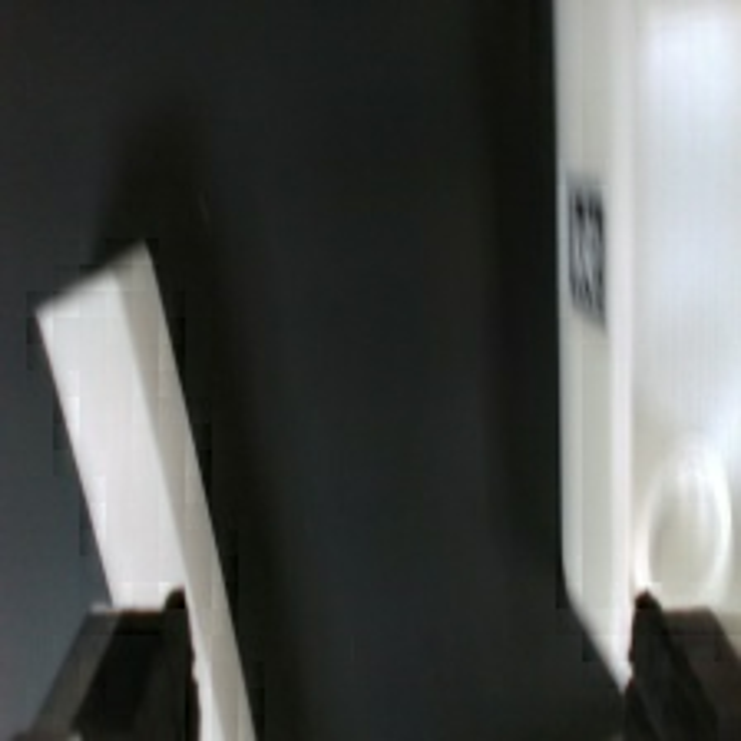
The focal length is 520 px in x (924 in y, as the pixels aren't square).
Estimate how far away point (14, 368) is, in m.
0.17
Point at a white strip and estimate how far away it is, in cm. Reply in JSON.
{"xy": [107, 342], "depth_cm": 13.8}
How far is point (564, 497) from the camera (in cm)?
19.8
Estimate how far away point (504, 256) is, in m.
0.18
